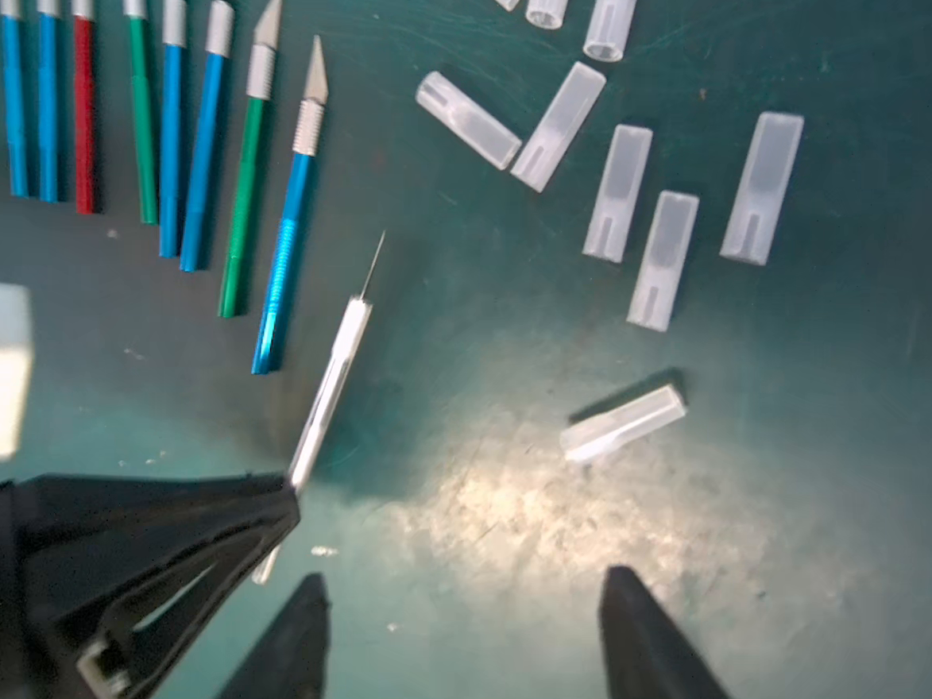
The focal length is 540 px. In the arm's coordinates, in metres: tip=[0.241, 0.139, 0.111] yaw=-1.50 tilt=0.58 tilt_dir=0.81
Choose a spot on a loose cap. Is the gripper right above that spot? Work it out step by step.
Loose cap: at (624, 424)
Spot straight below the gripper: (578, 445)
Offset right in the image ~ 0.015 m
Offset up in the image ~ 0.009 m
Image right, in the arm's axes = (cos(yaw), sin(yaw)) = (cos(-1.50), sin(-1.50)) = (0.071, -0.997)
Image up, in the arm's axes = (-sin(yaw), cos(yaw)) = (0.997, 0.071)
Move = offset right * image right + offset up * image up = 0.015 * (0.071, -0.997) + 0.009 * (0.997, 0.071) = (0.010, -0.014) m
Target = tip + move = (0.241, 0.139) + (0.010, -0.014) = (0.251, 0.125) m
Length of the move = sqrt(0.010**2 + (-0.014)**2) = 0.017 m
Lined up (within 0.02 m)? 0.017 < 0.02, so yes
